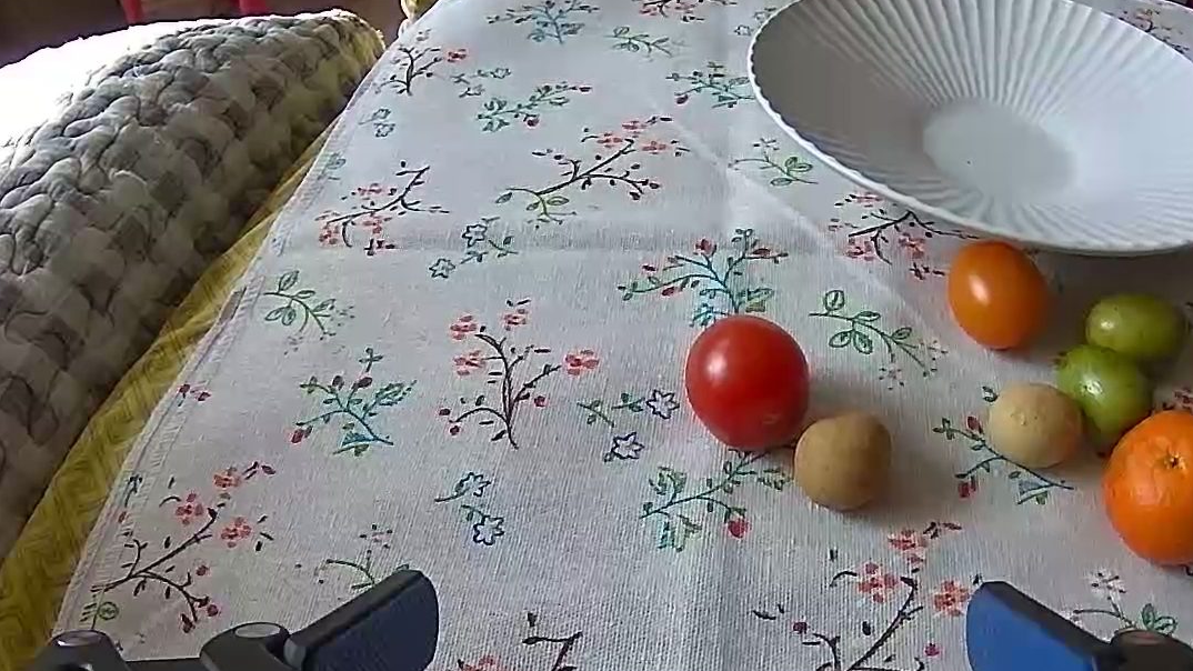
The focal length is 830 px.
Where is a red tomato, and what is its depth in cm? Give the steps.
Location: (745, 381)
Opposite edges: (735, 449), (759, 318)
Span in the image = √((759 - 735)² + (449 - 318)²) = 133 px
Real span ≈ 3.5 cm
Distance from the camera = focal length × real span / span in the image = 830 × 3.5 / 133 = 21.8 cm
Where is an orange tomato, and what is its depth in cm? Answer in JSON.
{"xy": [998, 293], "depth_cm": 24.2}
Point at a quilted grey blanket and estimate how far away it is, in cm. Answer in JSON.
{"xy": [27, 254], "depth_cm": 23.7}
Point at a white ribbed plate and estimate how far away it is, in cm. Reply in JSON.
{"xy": [883, 77], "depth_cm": 33.0}
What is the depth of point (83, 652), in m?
0.076
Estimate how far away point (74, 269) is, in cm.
25.1
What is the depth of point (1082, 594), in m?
0.197
